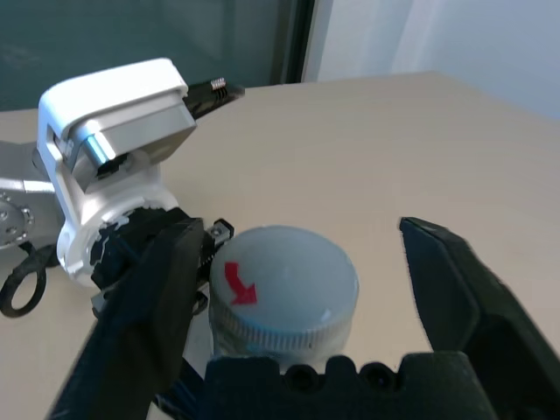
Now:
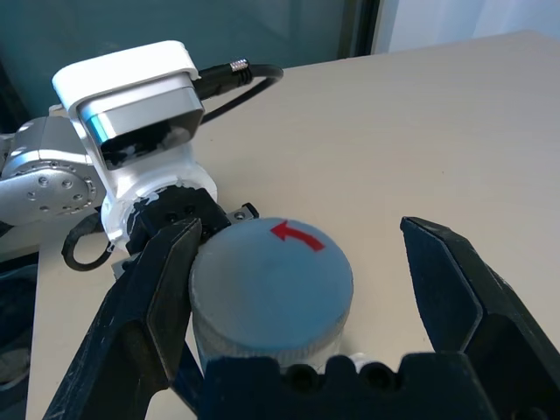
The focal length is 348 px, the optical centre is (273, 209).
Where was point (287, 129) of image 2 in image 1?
[230, 152]
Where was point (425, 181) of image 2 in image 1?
[366, 203]
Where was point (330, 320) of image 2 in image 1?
moved
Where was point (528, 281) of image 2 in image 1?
hidden
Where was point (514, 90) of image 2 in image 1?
[430, 120]
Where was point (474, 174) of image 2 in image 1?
[407, 196]
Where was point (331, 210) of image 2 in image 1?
hidden
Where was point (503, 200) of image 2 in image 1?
[434, 220]
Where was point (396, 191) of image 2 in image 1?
[341, 213]
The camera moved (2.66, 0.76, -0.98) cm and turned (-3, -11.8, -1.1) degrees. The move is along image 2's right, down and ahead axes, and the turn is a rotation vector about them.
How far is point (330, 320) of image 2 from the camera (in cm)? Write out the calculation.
Same point in image 1: it moved, so can't triangulate
Depth ≈ 10.2 cm
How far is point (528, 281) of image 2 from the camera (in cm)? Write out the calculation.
Same point in image 1: hidden, so can't triangulate
Depth ≈ 35.5 cm
